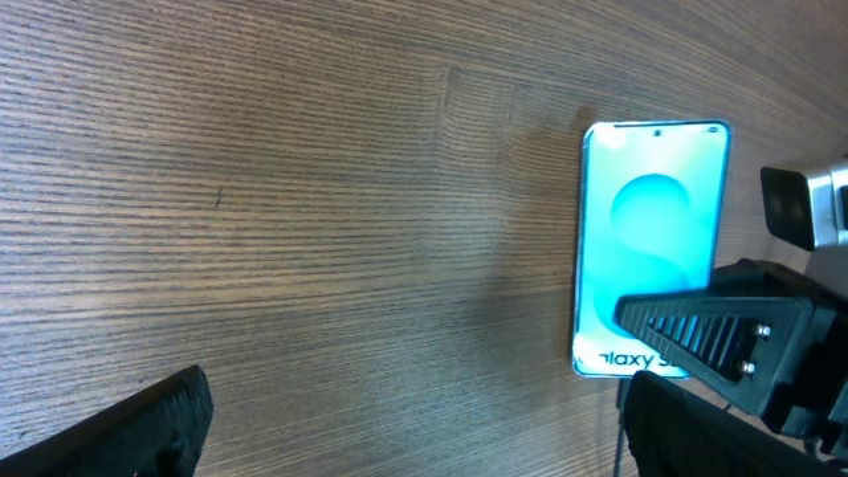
Work out where to send the fingers, relative to themselves, to reach the phone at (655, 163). Measure in cm. A rough figure will do.
right: 11 centimeters, up: 1 centimeter, forward: 14 centimeters

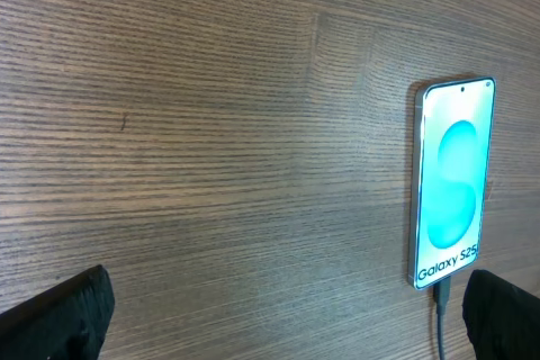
Work out where to send the fingers, relative to themselves, to reach the phone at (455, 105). Measure in cm. A rough figure will do.
right: 10 centimeters, up: 0 centimeters, forward: 15 centimeters

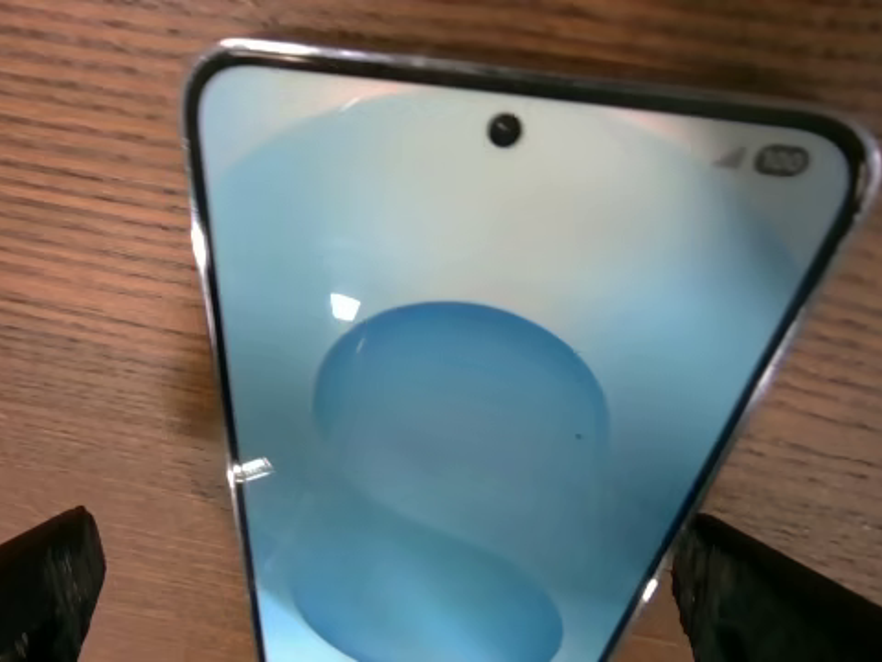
Work out where to send the fingers, relative to themselves, to reach the phone. Measure in cm. A rough figure will do.
right: 2 centimeters, up: 5 centimeters, forward: 0 centimeters

